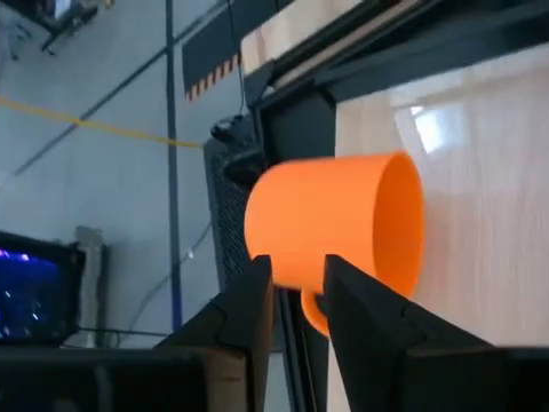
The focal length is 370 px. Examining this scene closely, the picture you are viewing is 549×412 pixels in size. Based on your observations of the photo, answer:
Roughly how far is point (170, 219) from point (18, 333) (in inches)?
36.55

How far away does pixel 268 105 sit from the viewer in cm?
55.0

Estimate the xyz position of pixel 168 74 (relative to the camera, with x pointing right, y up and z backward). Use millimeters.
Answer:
(-733, 905, -2541)

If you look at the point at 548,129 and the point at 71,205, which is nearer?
the point at 548,129

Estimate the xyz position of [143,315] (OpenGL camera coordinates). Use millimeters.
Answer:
(-694, -578, -1929)

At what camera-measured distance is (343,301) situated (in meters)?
0.085

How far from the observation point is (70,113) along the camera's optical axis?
132.72 inches

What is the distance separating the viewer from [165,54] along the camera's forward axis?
8.708 feet

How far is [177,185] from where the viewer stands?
2081mm

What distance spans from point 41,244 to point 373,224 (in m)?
2.252

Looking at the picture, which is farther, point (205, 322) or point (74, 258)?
point (74, 258)

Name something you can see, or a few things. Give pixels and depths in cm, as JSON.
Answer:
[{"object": "orange mug", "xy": [336, 223], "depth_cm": 19.2}]

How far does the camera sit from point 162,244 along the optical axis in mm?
2005

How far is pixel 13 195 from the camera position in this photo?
11.426ft

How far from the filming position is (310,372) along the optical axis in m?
0.414

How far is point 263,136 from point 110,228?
212.1 cm

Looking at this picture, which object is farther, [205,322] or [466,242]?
[466,242]

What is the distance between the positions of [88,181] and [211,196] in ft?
6.907
